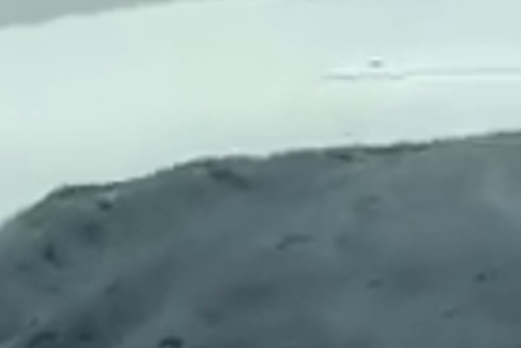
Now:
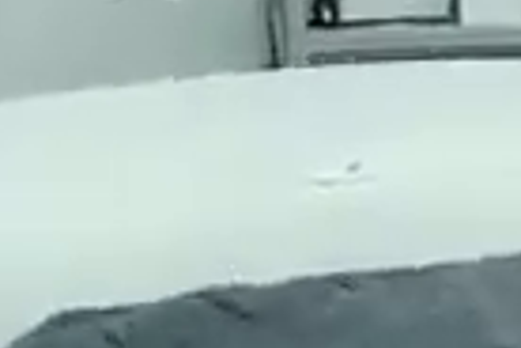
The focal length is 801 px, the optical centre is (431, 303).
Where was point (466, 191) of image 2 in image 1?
[484, 83]
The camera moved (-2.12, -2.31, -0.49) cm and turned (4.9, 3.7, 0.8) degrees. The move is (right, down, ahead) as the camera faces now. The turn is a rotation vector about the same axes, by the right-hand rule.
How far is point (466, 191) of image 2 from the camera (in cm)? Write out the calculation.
Same point in image 1: (484, 83)
Lens distortion: too large to triangulate
Estimated depth ≈ 47.5 cm
